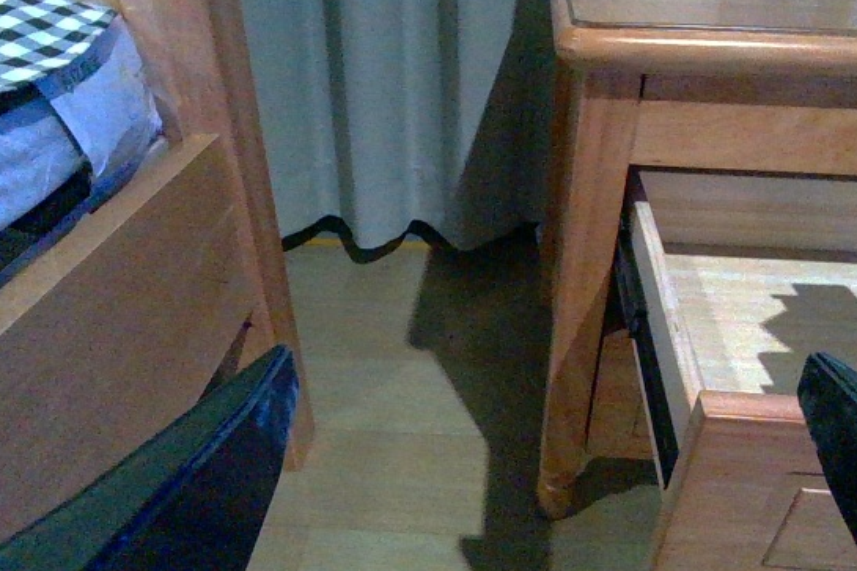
the checked cloth at (41, 21) left-right relation to gripper: Left.
fingertips to the checked cloth at (41, 21) along approach axis: 12 inches.
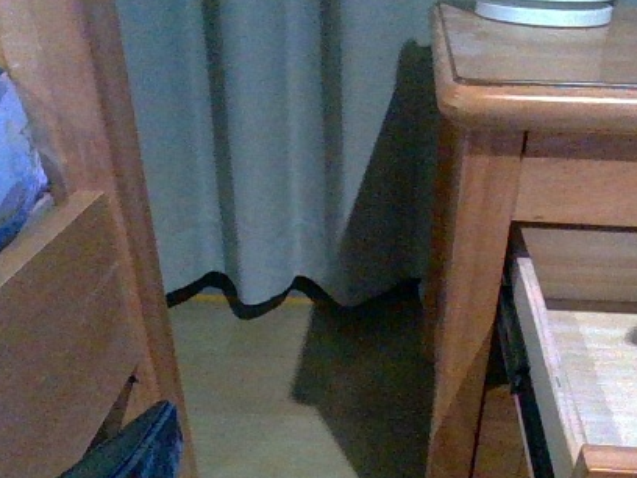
the drawer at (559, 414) left-right relation to gripper: Right.
fingertips to the drawer along approach axis: 5 inches.
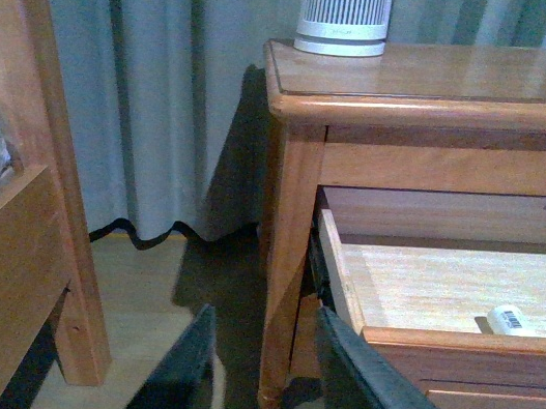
the bottle left-right relation to gripper: Right.
fingertips to the bottle along approach axis: 7 inches.
